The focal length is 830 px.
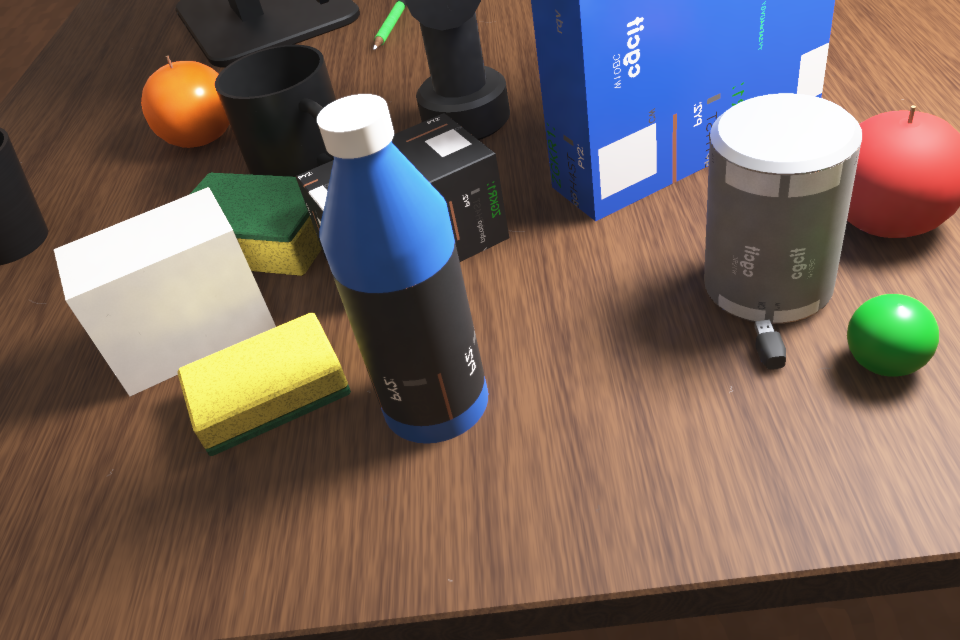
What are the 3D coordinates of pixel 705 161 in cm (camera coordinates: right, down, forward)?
(16.2, -11.4, 59.2)

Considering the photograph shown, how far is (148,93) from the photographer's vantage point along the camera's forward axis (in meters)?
0.69

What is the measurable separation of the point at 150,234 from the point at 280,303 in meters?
0.10

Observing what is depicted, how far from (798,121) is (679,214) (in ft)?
0.47

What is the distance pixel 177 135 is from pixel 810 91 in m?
0.51

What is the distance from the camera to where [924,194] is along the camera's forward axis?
0.47 metres

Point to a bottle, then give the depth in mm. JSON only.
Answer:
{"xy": [399, 277], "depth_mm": 371}

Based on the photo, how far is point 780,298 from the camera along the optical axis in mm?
457

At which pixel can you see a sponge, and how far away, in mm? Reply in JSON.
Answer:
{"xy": [261, 383], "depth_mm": 470}

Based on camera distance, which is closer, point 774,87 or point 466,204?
point 466,204

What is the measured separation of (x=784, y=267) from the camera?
442mm

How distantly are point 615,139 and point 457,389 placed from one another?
0.21 m

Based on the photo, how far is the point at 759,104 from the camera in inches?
17.45

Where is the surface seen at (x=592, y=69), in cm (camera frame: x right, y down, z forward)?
(6.8, -15.0, 49.6)

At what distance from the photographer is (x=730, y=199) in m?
0.43

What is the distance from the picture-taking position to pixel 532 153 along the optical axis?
646 mm

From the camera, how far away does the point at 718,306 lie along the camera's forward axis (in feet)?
1.62

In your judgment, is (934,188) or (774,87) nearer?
(934,188)

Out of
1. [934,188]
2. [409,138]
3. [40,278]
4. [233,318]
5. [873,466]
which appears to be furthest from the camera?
[40,278]
